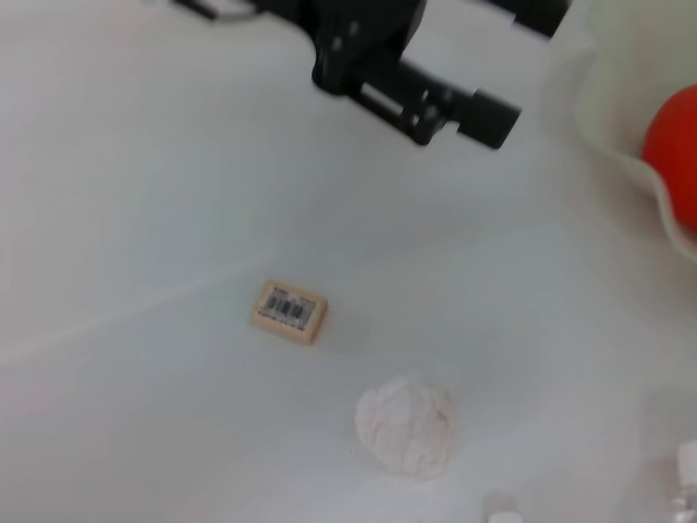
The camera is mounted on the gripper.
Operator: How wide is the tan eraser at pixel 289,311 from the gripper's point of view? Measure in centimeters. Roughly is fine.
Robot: The estimated width of the tan eraser at pixel 289,311 is 3 cm.
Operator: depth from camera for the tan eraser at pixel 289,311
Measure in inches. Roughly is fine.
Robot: In this image, the depth of the tan eraser at pixel 289,311 is roughly 12 in.
